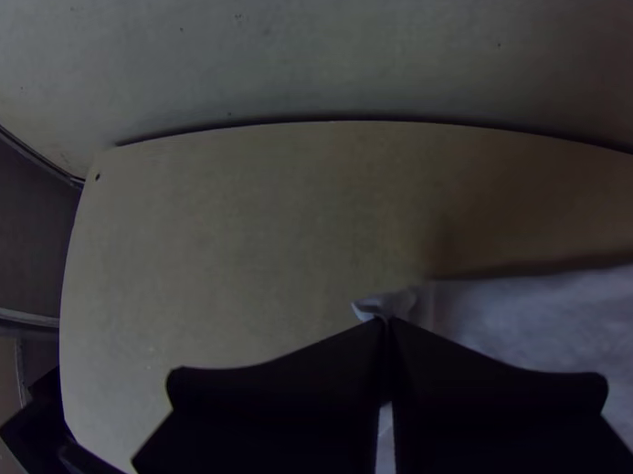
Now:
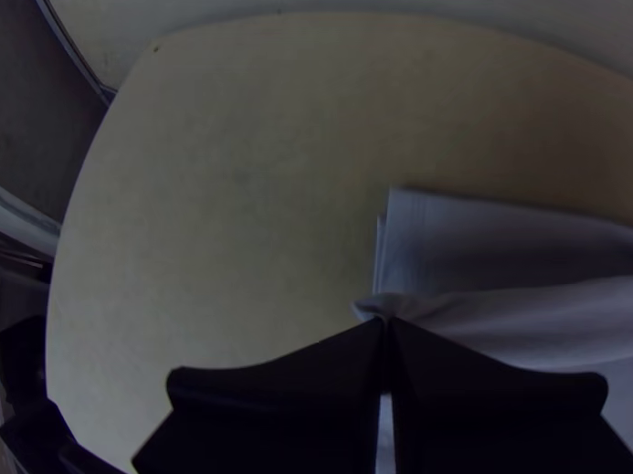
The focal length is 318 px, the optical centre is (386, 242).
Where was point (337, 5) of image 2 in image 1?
[304, 99]
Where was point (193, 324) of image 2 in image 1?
out of view
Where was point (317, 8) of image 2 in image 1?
[276, 104]
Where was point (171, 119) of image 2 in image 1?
[121, 314]
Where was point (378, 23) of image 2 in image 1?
[365, 142]
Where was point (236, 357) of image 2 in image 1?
out of view
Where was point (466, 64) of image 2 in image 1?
[505, 231]
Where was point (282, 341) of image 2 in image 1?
out of view
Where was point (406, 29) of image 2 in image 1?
[410, 155]
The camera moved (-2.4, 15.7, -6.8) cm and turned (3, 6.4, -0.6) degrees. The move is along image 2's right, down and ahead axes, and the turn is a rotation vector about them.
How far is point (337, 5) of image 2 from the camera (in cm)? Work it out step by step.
In image 1: (304, 99)
Lens distortion: too large to triangulate
Depth by eye ≈ 25.3 cm
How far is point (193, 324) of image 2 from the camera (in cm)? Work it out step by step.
In image 1: out of view, so can't triangulate
Depth by eye ≈ 15.8 cm
